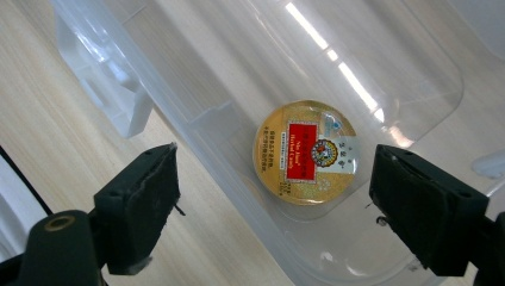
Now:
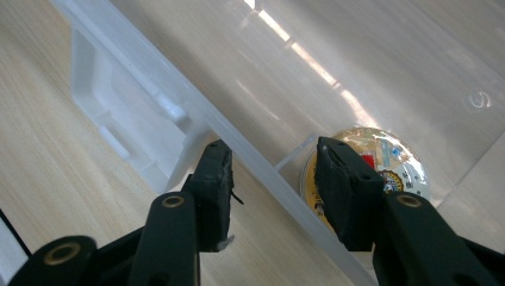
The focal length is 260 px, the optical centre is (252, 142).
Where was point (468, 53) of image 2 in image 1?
[431, 35]
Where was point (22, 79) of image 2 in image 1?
[20, 47]
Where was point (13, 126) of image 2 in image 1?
[17, 91]
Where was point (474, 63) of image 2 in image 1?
[435, 45]
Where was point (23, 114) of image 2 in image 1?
[24, 80]
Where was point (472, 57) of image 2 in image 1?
[434, 39]
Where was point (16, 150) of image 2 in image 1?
[21, 112]
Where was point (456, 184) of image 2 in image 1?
hidden
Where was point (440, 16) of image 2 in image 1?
out of view
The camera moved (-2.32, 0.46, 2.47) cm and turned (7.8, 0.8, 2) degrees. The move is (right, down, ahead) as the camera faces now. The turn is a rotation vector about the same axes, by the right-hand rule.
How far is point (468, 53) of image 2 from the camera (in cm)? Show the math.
Same point in image 1: (431, 35)
Lens distortion: small
Corrected for the turn = (431, 35) rotated by (-7.8, -0.8, -2) degrees = (415, 70)
Disparity in x = 415 − 468 = -53 px
Pixels from centre = 415 − 252 = 163 px
Depth = (focal length × move right − pixels from centre × move ahead) ÷ disparity = (260 × (-2.32) − 163 × 2.47) ÷ (-53) = (-603.2 − 402.61) ÷ (-53) = -1005.81 ÷ (-53) = 19.0 cm
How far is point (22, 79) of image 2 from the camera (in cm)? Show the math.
Same point in image 1: (20, 47)
Lens distortion: small
Corrected for the turn = (20, 47) rotated by (-7.8, -0.8, -2) degrees = (20, 92)
Disparity in y = 92 − 79 = 13 px
Pixels from centre = 92 − 142 = -50 px
Depth = (focal length × move down − pixels from centre × move ahead) ÷ disparity = (260 × 0.46 − (-50) × 2.47) ÷ 13 = (119.6 − (-123.5)) ÷ 13 = 243.1 ÷ 13 = 18.7 cm
